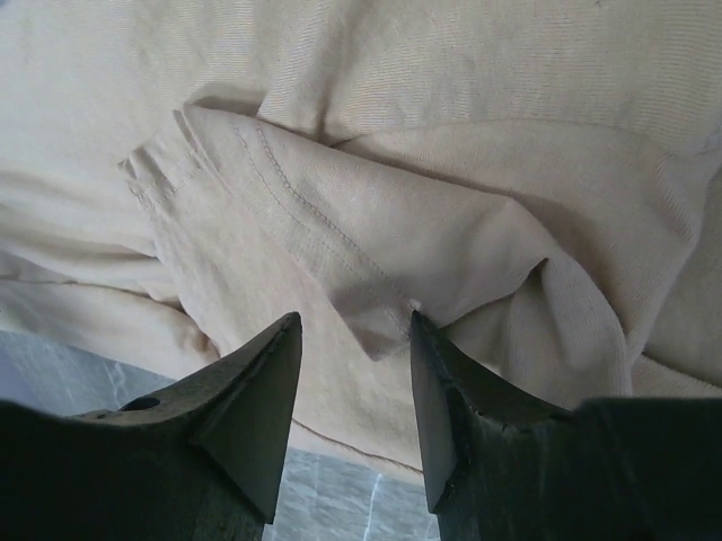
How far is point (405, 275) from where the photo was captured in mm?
143

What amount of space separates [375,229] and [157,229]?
11.4cm

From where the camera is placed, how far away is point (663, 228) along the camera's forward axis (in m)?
0.106

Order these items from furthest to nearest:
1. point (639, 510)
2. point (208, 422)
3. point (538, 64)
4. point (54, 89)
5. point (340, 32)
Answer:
1. point (54, 89)
2. point (340, 32)
3. point (538, 64)
4. point (208, 422)
5. point (639, 510)

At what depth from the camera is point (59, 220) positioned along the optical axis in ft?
0.924

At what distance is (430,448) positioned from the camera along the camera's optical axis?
10.1 centimetres

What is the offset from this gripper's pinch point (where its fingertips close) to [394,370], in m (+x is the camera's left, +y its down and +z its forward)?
(-0.015, 0.022, 0.025)

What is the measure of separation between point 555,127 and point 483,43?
0.090ft

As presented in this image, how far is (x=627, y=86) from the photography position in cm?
9.7

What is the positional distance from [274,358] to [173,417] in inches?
1.82

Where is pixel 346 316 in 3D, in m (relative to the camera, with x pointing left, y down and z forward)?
(0.008, 0.018, 0.163)

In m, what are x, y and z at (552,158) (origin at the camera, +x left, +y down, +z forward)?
(-0.046, -0.028, 0.113)

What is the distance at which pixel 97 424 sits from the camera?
0.042 metres

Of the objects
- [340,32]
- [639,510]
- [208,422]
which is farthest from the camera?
[340,32]

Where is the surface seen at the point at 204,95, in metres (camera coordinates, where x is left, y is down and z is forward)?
(0.062, -0.065, 0.167)

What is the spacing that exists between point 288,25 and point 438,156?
2.40 inches

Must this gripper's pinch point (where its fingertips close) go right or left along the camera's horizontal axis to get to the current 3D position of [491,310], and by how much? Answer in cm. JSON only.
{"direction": "right", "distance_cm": 4.3}

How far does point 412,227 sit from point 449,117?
3.3 centimetres

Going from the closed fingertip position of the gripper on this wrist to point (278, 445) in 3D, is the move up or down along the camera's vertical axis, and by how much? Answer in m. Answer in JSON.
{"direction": "down", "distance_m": 0.028}

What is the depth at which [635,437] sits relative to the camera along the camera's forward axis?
0.032 meters

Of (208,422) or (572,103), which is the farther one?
(572,103)

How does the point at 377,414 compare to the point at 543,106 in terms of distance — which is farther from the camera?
the point at 377,414

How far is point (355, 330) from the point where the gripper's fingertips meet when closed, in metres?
0.016

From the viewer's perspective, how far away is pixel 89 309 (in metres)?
0.332

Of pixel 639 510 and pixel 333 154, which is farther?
pixel 333 154

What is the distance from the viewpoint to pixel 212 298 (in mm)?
201

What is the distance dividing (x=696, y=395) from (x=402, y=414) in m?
0.100
